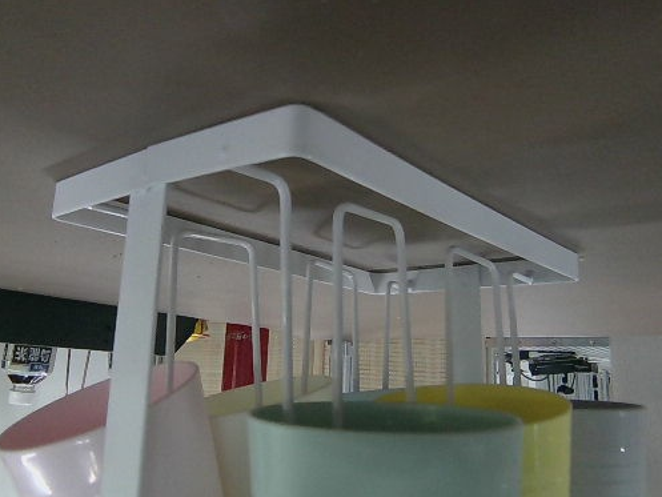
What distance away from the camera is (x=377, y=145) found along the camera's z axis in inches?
7.38

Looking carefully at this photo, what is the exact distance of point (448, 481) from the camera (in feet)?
0.455

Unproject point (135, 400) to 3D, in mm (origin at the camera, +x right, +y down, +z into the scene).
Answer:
(-58, 45, 184)

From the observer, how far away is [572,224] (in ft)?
0.892

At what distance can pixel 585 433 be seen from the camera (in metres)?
0.253

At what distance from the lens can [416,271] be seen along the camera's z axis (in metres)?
0.389

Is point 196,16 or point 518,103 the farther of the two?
point 518,103

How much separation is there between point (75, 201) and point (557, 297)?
1.231 feet

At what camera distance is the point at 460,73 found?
14.6cm

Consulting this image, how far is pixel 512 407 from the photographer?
0.808 ft

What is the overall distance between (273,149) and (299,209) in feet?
0.342

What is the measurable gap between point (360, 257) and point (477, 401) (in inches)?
4.94

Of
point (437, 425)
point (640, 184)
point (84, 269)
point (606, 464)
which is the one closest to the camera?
point (437, 425)

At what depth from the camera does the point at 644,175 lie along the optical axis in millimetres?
209

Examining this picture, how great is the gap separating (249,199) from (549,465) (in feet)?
0.479

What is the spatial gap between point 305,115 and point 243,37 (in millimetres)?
33

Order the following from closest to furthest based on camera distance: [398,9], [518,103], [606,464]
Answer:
[398,9] < [518,103] < [606,464]

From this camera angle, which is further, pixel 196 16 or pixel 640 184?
pixel 640 184

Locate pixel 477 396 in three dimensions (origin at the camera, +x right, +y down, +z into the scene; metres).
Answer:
(0.060, 0.061, 0.258)

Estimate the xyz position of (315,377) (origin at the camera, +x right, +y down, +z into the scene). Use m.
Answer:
(-0.008, 0.063, 0.304)

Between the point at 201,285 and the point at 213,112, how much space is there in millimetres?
326

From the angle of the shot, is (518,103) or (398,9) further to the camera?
(518,103)

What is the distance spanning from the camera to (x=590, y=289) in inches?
17.33
